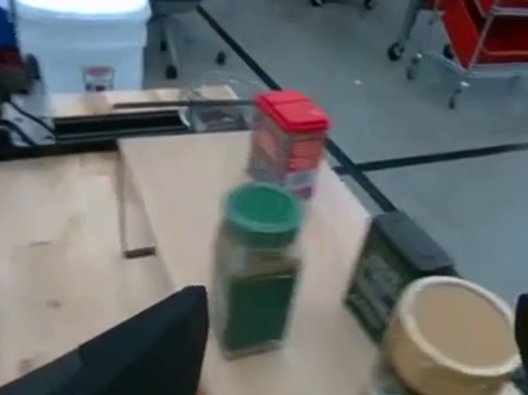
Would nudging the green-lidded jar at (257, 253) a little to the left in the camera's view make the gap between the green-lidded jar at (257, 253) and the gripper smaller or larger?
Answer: larger
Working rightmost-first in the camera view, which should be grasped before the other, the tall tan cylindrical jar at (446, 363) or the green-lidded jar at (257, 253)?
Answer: the tall tan cylindrical jar
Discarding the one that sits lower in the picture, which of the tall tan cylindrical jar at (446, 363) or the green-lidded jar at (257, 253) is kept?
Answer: the green-lidded jar
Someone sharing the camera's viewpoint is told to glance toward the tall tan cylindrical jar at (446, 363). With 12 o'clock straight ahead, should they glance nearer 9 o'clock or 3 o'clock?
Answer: 3 o'clock
